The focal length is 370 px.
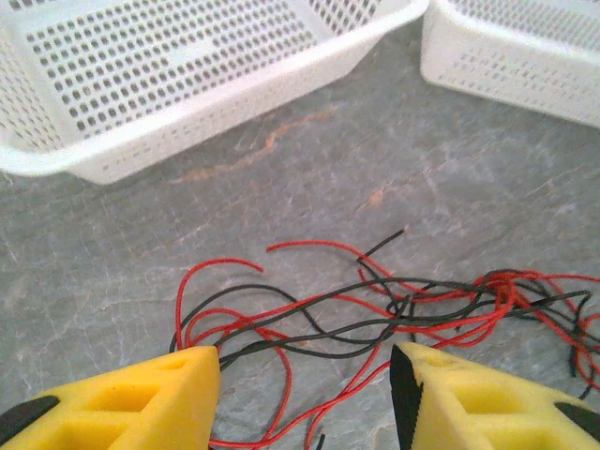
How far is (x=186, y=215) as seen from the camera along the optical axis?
31.3 cm

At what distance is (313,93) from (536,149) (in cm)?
25.0

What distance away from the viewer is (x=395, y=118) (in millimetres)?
383

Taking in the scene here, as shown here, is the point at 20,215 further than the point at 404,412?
Yes

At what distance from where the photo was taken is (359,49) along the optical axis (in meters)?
0.319

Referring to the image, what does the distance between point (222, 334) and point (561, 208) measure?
1.169 ft

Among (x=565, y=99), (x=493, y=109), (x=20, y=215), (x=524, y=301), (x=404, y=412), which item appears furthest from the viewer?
(x=493, y=109)

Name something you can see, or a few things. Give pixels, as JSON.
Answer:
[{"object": "cables", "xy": [375, 309]}]

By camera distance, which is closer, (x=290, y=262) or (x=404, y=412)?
(x=404, y=412)

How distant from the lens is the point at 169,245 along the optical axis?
11.91 inches

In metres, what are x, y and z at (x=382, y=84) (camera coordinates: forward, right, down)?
(0.396, 0.094, -0.152)

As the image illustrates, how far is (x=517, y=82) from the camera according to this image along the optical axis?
362mm

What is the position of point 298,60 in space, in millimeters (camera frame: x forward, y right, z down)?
(253, 2, -114)

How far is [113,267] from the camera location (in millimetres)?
290

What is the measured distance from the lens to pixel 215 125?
0.305 meters

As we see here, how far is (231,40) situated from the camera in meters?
0.376

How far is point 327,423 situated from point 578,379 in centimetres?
22.5

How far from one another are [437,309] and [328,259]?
0.341 feet
